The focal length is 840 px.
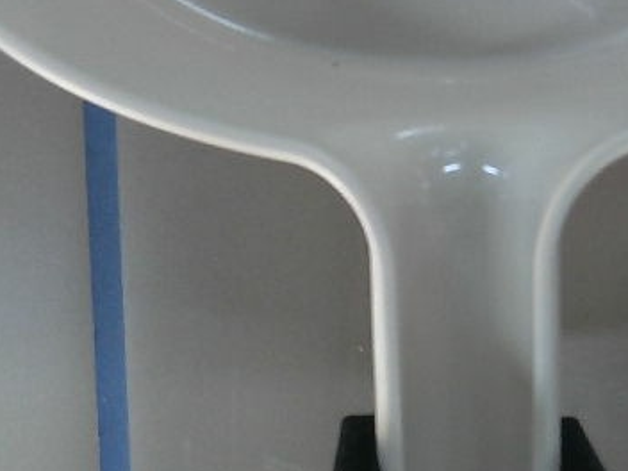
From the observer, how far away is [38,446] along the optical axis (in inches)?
10.18

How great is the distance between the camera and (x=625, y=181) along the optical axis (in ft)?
0.707

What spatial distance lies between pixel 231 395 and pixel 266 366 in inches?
0.55

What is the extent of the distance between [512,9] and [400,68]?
1.11 inches

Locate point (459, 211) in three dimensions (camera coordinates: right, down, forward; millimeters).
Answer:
(26, -4, 147)

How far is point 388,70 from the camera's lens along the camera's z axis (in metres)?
0.184

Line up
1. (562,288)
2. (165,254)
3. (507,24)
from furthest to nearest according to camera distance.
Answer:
(165,254) > (562,288) > (507,24)

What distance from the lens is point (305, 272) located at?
0.236 meters

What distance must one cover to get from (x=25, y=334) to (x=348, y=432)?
0.143 metres

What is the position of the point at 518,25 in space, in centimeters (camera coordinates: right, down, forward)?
(4.5, -4.6, 18.4)

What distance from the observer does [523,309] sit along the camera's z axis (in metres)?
0.141

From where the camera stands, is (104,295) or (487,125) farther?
(104,295)

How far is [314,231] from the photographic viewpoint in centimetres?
23.4

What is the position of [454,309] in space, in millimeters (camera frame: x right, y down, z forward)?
(25, 13, 146)

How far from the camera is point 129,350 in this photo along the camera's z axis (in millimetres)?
250

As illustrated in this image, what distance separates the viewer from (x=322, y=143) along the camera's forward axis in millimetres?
147

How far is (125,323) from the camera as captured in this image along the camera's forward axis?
25.0 centimetres

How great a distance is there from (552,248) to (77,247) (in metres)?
0.156

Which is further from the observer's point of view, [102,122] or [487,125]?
[102,122]

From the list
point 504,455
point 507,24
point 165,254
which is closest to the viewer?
point 504,455

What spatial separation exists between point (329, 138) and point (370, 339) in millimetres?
94

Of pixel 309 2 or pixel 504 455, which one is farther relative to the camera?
pixel 309 2

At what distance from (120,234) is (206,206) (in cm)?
2.7
